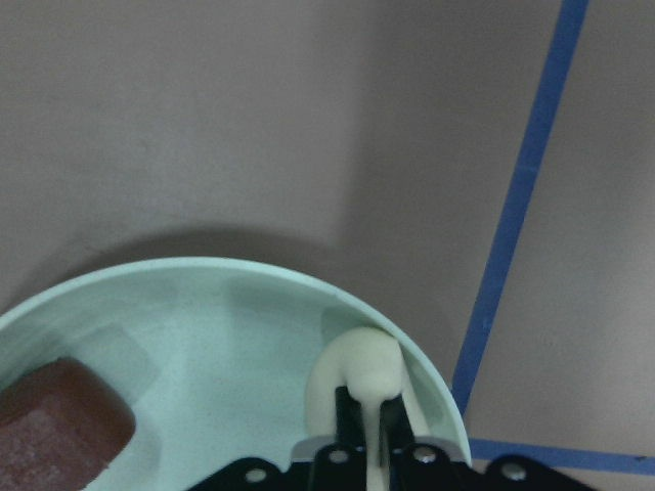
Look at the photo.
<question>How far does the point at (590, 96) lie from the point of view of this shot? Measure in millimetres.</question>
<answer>Approx. 177 mm.</answer>
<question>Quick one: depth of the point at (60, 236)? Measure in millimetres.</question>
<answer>Approx. 165 mm.</answer>
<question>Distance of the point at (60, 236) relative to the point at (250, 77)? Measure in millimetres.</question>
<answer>Approx. 86 mm.</answer>
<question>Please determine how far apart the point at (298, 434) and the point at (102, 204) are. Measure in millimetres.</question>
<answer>Approx. 115 mm.</answer>
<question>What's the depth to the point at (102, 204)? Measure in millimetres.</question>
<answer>Approx. 164 mm.</answer>
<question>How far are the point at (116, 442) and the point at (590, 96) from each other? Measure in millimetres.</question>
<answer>Approx. 203 mm.</answer>
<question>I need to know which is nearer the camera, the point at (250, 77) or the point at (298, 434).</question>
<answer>The point at (250, 77).</answer>
